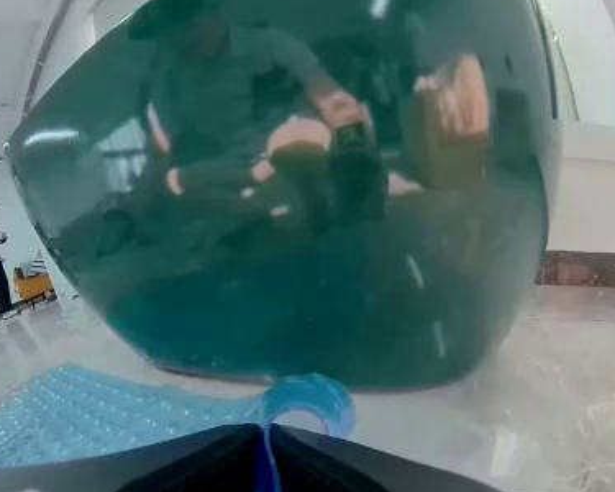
The spot at (159,410) lies at roughly 319 millimetres from the camera.
Of the spot at (209,387) and the spot at (100,341), the camera is farther from the spot at (100,341).
The photo places the spot at (113,315) at a depth of 400 millimetres.
Between the spot at (482,392) and the spot at (64,236), the object deeper in the scene is the spot at (64,236).
Looking through the camera, the spot at (86,294) is about 404 millimetres away.
